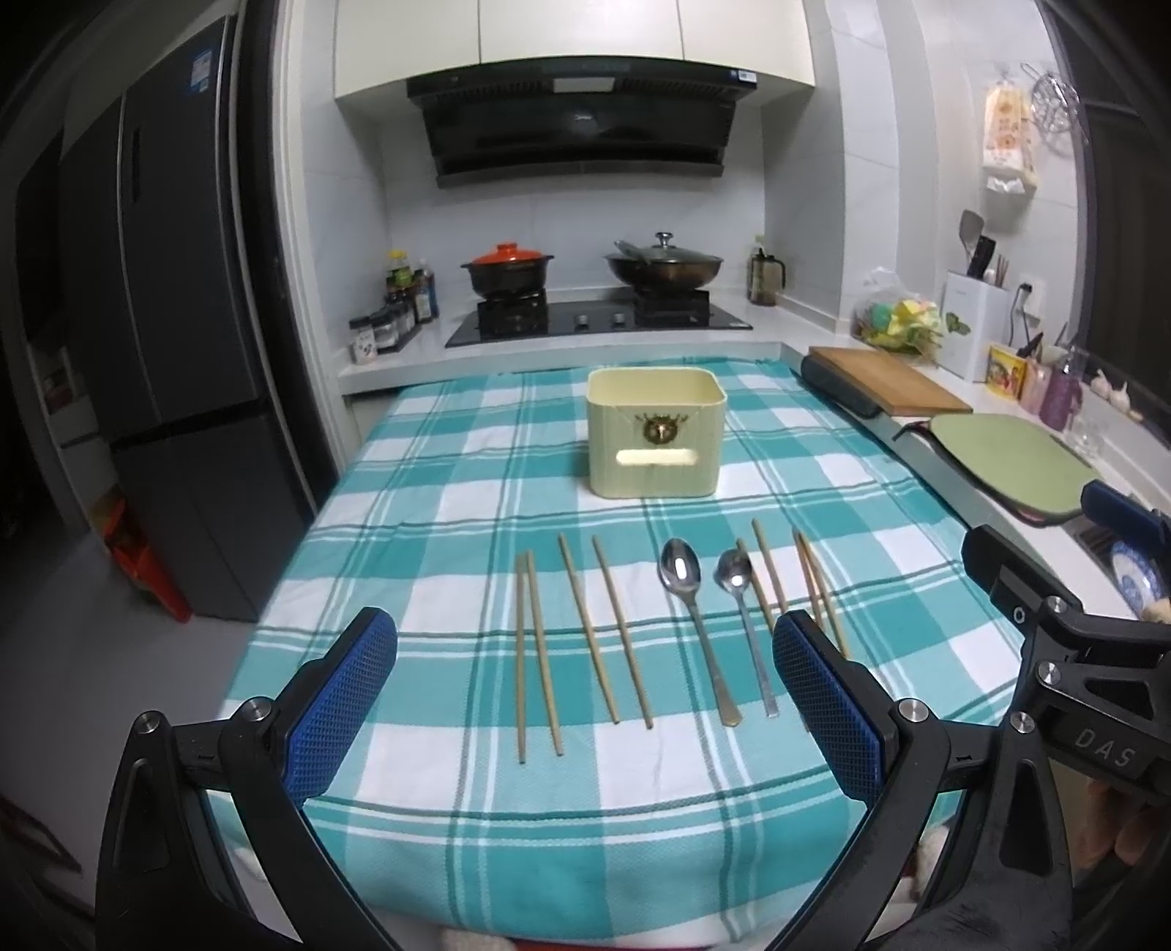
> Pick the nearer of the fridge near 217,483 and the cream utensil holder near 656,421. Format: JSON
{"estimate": "cream utensil holder"}
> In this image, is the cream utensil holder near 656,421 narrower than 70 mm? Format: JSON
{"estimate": false}
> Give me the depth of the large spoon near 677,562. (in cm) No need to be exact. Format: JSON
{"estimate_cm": 42}
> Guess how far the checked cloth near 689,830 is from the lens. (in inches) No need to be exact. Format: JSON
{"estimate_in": 9}
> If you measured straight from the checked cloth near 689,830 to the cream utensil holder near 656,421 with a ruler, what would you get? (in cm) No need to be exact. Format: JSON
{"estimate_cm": 40}
